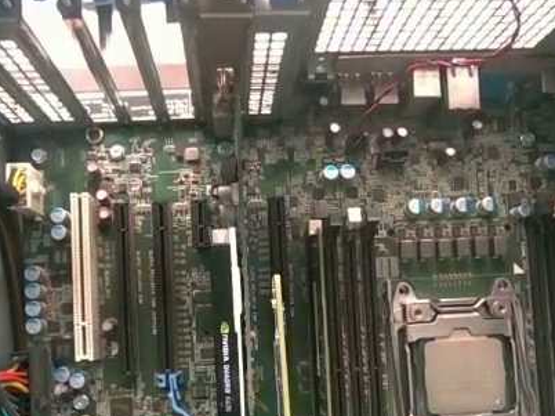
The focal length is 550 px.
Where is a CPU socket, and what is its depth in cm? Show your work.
Position in the image: (468, 379)
Endpoints: (389, 377), (528, 373)
Apparent size = √((528 - 389)² + (377 - 373)²) = 139 px
Physical size ≈ 7.7 cm
Distance = focal length · physical size / apparent size = 550 · 7.7 / 139 = 30.5 cm
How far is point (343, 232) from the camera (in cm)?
29.1
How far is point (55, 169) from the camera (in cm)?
29.3
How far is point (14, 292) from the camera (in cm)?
28.2
